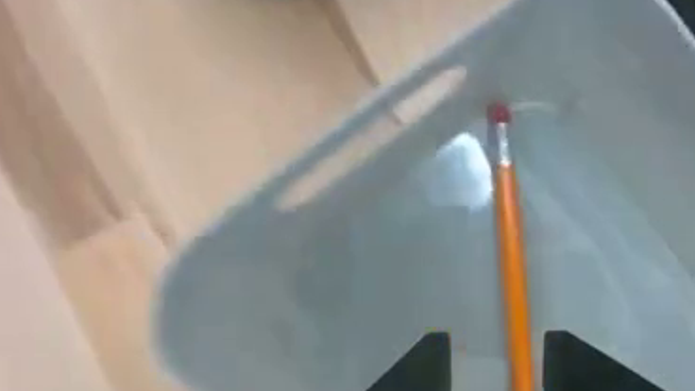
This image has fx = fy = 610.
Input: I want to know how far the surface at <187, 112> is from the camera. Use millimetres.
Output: 228 mm.
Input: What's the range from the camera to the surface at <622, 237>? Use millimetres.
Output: 201 mm.
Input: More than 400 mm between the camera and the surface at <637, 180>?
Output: No.
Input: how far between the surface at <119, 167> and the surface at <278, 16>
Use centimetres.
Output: 8 cm.
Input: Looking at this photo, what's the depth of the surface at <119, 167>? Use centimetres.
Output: 23 cm.
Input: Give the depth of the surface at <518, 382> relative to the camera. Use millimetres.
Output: 196 mm.
